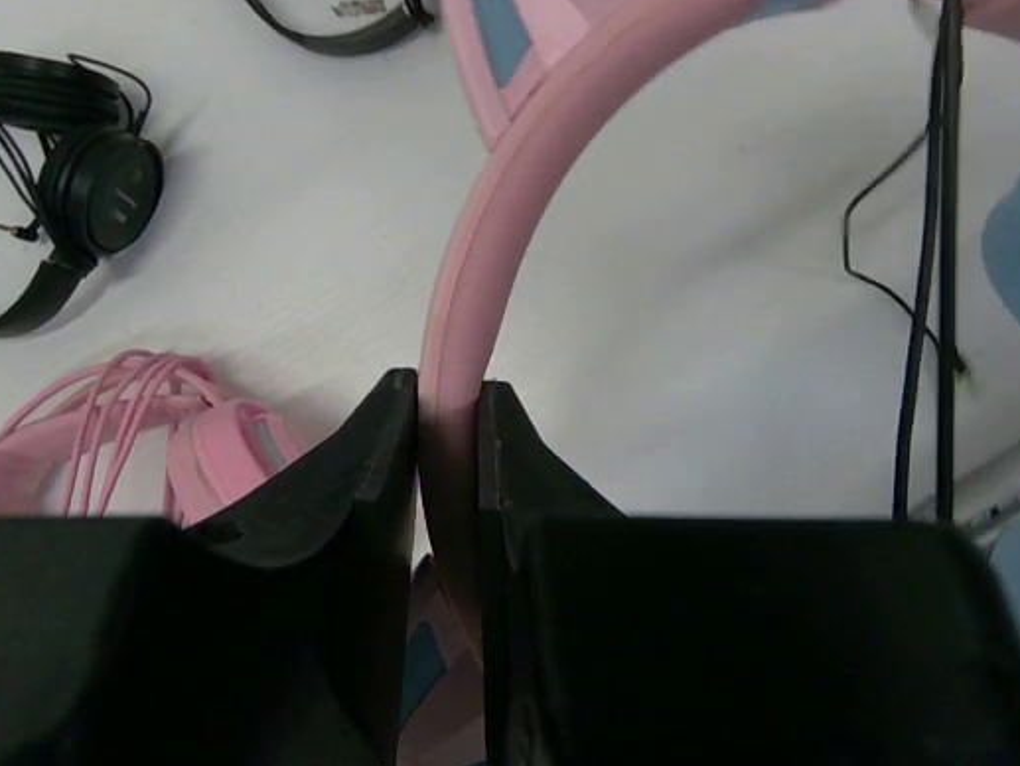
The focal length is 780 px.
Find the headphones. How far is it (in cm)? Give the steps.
Pixel: (93, 198)
Opposite edges: (18, 54), (18, 334)
Span in pixels = 334 - 54 = 280 px
True span: about 14.6 cm
Depth = focal length * true span / span in pixels = 780 * 14.6 / 280 = 40.7 cm
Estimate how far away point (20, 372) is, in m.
0.43
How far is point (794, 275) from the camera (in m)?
0.40
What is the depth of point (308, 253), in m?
0.43
